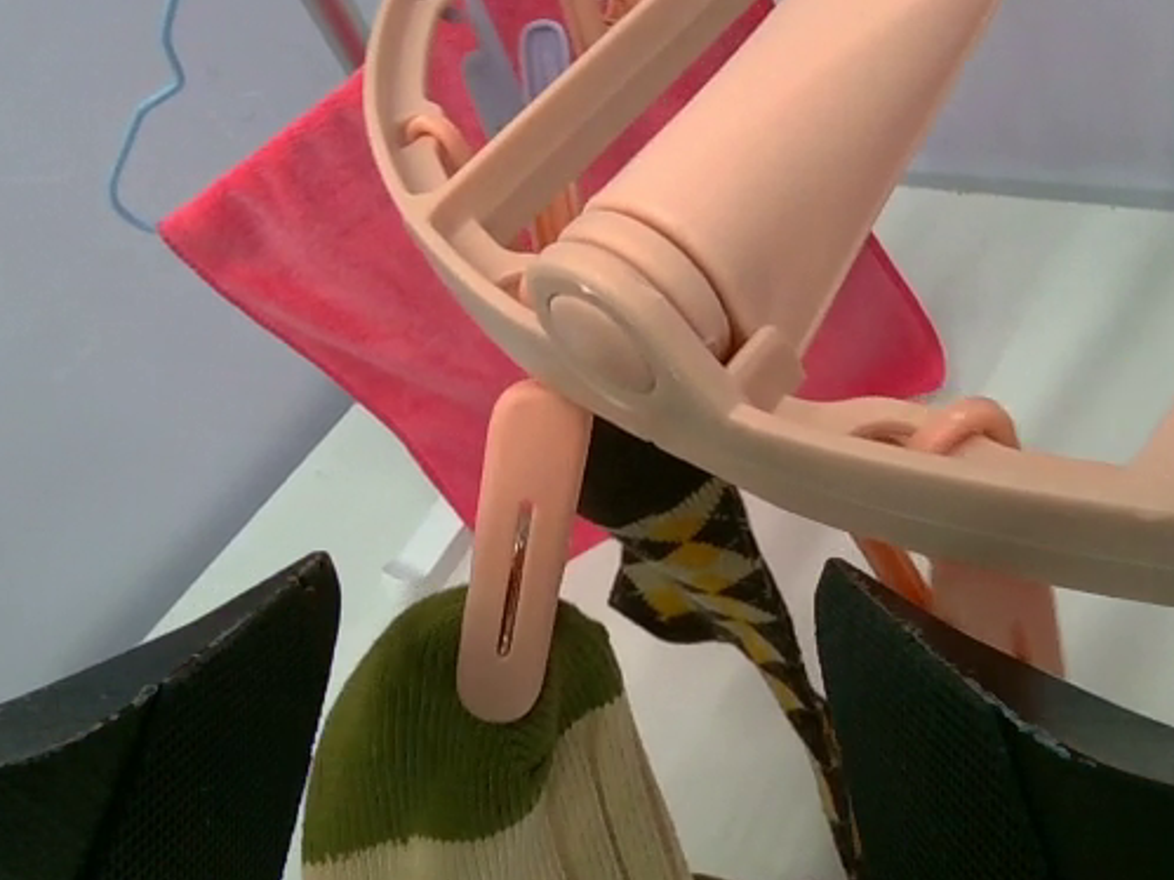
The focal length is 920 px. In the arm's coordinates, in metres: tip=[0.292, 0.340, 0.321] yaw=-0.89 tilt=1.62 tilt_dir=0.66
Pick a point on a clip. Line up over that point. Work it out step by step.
Clip: at (537, 429)
Where the gripper would land: (574, 585)
Offset right in the image: about 0.004 m
Offset up in the image: about 0.014 m
Image right, in the arm's axes = (cos(yaw), sin(yaw)) = (cos(-0.89), sin(-0.89)) = (0.629, -0.777)
Image up, in the arm's axes = (-sin(yaw), cos(yaw)) = (0.777, 0.629)
Move = offset right * image right + offset up * image up = 0.004 * (0.629, -0.777) + 0.014 * (0.777, 0.629) = (0.013, 0.006) m
New position = tip + move = (0.292, 0.340) + (0.013, 0.006) = (0.305, 0.346) m
Length of the move = sqrt(0.013^2 + 0.006^2) = 0.014 m
Lined up before the move (within 0.02 m)? 0.014 < 0.02, so yes
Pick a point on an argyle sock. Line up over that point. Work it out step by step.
Argyle sock: at (695, 582)
Where the gripper would land: (574, 585)
Offset right in the image: about -0.004 m
Offset up in the image: about 0.059 m
Image right, in the arm's axes = (cos(yaw), sin(yaw)) = (cos(-0.89), sin(-0.89)) = (0.629, -0.777)
Image up, in the arm's axes = (-sin(yaw), cos(yaw)) = (0.777, 0.629)
Move = offset right * image right + offset up * image up = -0.004 * (0.629, -0.777) + 0.059 * (0.777, 0.629) = (0.043, 0.040) m
New position = tip + move = (0.292, 0.340) + (0.043, 0.040) = (0.335, 0.380) m
Length of the move = sqrt(0.043^2 + 0.040^2) = 0.059 m
Lined up before the move (within 0.02 m)? 0.059 >= 0.02, so no
